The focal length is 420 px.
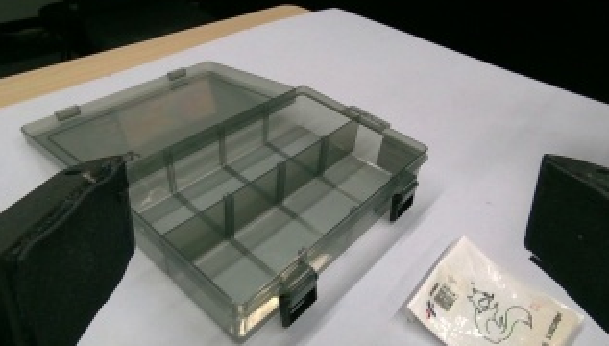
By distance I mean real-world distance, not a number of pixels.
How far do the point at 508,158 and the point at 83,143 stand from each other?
379mm

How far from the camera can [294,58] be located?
51.9cm

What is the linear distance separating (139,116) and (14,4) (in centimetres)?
141.4

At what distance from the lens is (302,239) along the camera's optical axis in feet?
0.952

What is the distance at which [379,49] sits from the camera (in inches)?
22.37

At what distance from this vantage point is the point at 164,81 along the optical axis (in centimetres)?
43.0

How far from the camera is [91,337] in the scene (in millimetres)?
223

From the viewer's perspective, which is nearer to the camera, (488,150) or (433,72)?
(488,150)

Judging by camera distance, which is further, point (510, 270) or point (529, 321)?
point (510, 270)

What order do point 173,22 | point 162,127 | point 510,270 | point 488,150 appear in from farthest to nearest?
point 173,22 → point 488,150 → point 162,127 → point 510,270

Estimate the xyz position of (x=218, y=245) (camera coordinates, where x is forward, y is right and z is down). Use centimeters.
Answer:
(27.7, -5.7, 4.8)

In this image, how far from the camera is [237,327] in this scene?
0.704ft

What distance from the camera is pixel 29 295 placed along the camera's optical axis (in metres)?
0.056

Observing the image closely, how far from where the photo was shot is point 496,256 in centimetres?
29.7

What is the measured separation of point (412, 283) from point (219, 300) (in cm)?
13.0

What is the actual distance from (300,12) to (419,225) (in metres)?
0.482

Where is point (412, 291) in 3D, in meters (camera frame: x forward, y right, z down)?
(0.267, 0.069, 0.076)

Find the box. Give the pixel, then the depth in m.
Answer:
(271, 220), 0.301 m
